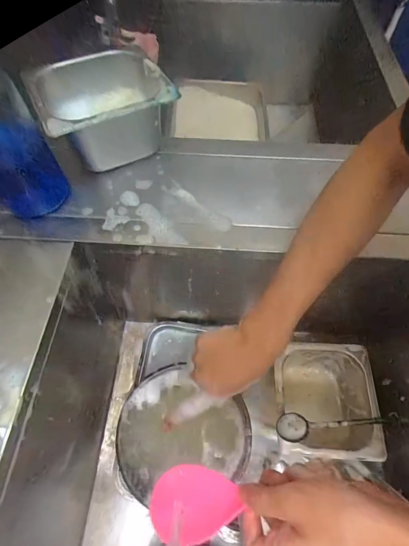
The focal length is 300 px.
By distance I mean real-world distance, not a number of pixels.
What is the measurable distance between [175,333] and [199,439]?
201mm

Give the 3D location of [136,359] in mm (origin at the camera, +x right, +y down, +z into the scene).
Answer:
(-143, 181, 634)

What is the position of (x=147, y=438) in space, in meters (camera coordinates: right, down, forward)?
(-0.098, 0.283, 0.518)

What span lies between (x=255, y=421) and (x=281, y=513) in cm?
32.8

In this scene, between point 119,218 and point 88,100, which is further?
point 88,100

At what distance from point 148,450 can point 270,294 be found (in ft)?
1.168

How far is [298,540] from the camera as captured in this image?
0.802 feet

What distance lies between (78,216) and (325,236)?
1.098ft

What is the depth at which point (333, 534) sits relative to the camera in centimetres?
22.9

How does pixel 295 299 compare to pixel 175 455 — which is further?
pixel 175 455

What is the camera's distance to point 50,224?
43.9cm

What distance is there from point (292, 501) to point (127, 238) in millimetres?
338

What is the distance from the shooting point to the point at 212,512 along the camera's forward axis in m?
0.293

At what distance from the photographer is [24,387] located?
31.6 centimetres

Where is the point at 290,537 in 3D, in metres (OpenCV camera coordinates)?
(0.071, 0.218, 0.249)

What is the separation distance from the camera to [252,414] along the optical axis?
578mm

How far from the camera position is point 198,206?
442 mm

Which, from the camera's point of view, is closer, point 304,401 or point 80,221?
point 80,221

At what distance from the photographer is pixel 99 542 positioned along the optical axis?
0.497m

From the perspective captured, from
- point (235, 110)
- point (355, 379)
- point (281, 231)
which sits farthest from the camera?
point (235, 110)

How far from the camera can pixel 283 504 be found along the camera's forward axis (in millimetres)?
257

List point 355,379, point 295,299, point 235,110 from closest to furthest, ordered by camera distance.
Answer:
point 295,299 → point 355,379 → point 235,110

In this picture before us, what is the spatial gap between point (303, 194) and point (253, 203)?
75 mm
